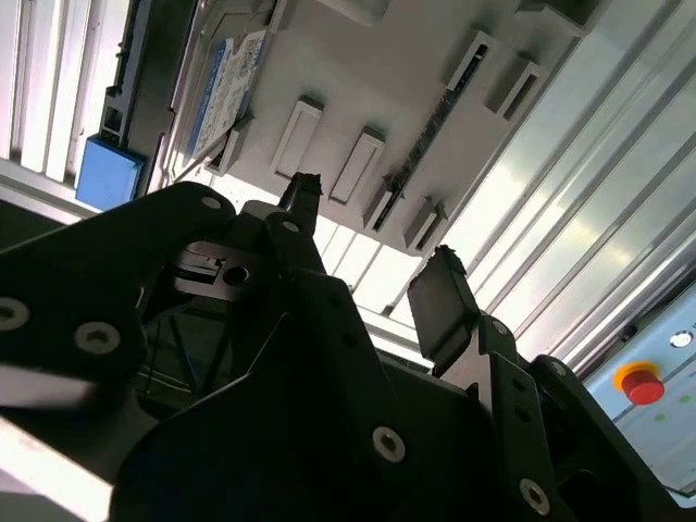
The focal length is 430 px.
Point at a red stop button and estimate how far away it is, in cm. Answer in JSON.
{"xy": [642, 385], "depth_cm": 35.3}
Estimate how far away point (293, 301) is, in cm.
8.8
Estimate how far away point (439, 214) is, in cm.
30.9
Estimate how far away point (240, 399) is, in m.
0.07
